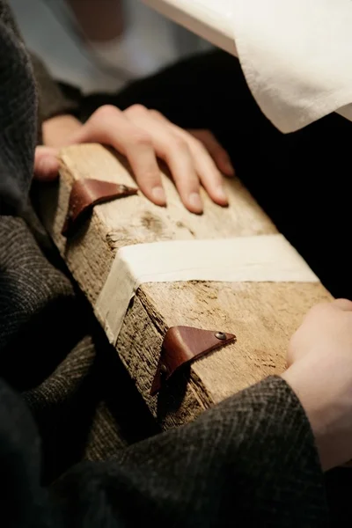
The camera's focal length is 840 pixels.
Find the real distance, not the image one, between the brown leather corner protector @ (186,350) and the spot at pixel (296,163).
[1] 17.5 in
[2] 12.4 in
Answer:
2
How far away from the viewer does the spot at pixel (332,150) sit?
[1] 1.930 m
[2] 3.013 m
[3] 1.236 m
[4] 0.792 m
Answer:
4
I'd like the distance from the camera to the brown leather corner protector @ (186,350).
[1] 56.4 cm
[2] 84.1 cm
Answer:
1
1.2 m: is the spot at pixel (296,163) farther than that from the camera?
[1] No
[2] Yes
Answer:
1
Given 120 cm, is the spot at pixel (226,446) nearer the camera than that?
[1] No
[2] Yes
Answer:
2
